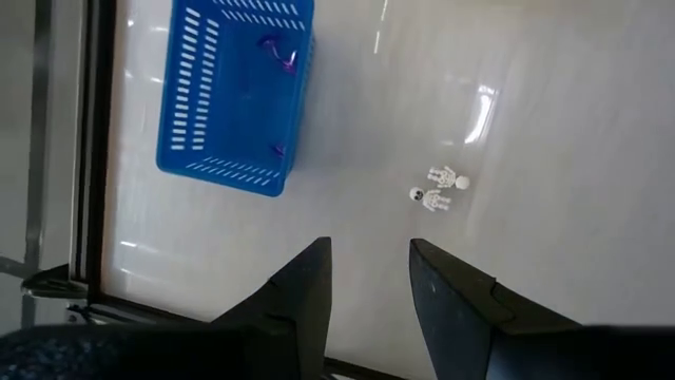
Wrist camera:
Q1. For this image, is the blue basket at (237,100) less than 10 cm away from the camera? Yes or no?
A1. no

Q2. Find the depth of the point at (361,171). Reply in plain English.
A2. Looks like 31.3 cm.

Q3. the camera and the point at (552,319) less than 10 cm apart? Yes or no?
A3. yes

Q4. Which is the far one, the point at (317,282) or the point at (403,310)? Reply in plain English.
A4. The farther one is the point at (403,310).

